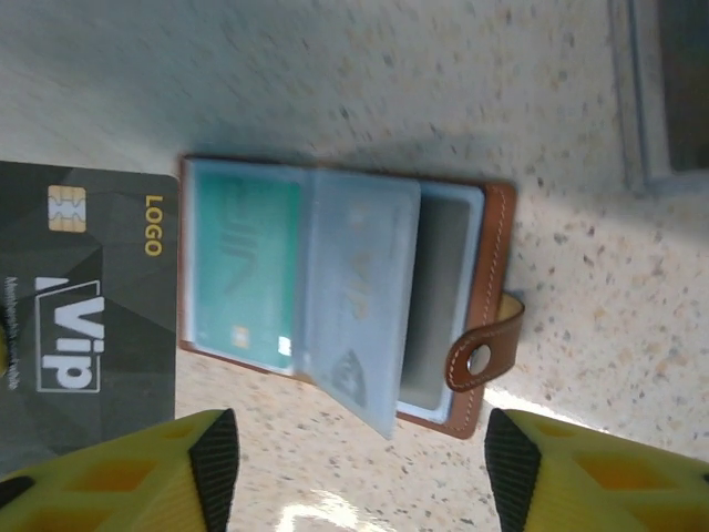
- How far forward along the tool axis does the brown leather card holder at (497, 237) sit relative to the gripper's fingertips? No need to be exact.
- 8 cm
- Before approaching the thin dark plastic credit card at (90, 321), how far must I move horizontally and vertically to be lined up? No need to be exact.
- 7 cm left, then 1 cm up
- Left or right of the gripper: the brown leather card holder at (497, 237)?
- right
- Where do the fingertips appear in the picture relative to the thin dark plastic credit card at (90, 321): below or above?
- below
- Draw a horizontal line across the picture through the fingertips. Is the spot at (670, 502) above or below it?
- below
